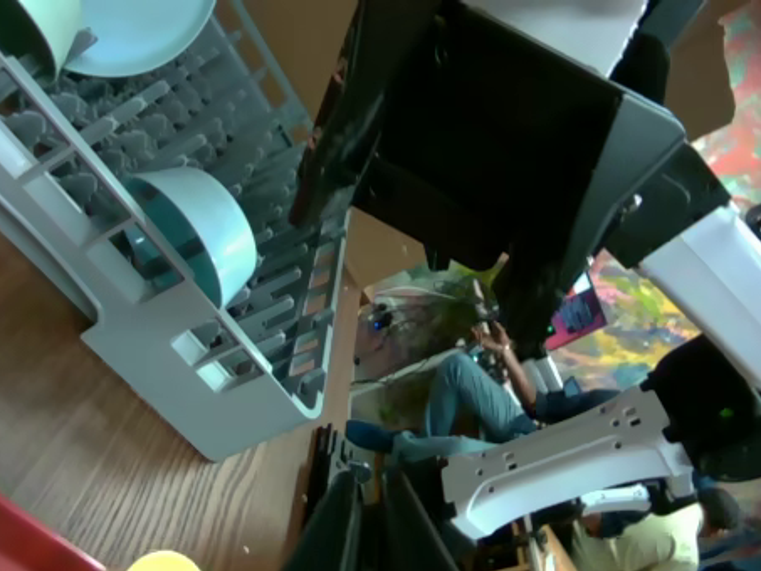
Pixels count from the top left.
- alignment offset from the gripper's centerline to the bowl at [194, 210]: Left by 11.9 cm, down by 3.0 cm
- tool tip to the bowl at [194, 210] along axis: 27.5 cm
